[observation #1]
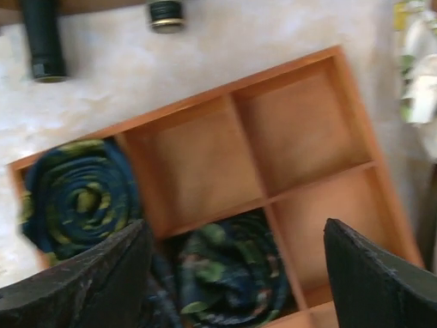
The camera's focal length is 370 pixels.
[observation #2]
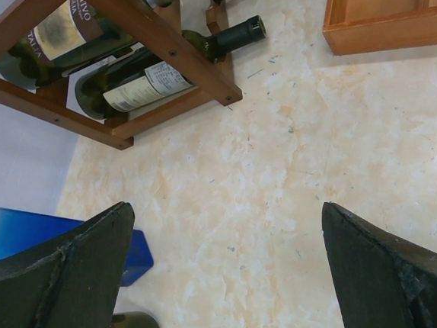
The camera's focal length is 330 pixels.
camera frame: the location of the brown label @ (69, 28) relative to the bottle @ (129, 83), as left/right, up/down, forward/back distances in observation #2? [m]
Left by 0.037 m, then up by 0.034 m, then back by 0.099 m

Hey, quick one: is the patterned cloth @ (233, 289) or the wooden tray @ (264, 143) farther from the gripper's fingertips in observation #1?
The wooden tray

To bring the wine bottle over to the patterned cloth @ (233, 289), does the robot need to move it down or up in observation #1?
Down

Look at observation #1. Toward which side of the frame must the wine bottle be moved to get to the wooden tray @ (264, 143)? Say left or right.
Right

